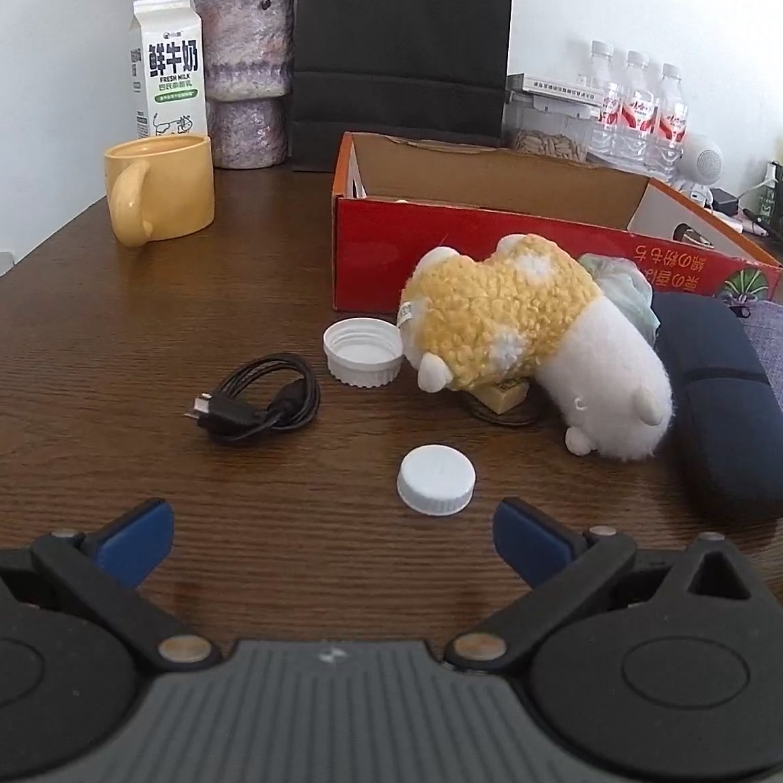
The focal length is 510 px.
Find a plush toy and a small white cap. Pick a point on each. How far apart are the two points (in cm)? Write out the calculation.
Plush toy: at (532, 338), depth ≈ 20.2 cm
Small white cap: at (437, 480), depth ≈ 18.4 cm
Difference across the image ≈ 7.1 cm
Depth difference = 20.2 − 18.4 = 1.8 cm
Straight-line distance = √(difference across the image² + depth difference²) = √(7.1² + 1.8²) = 7.3 cm
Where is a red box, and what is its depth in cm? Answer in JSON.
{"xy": [432, 229], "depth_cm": 26.2}
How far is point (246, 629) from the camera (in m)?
0.144
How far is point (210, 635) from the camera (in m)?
0.141
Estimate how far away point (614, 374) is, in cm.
18.8
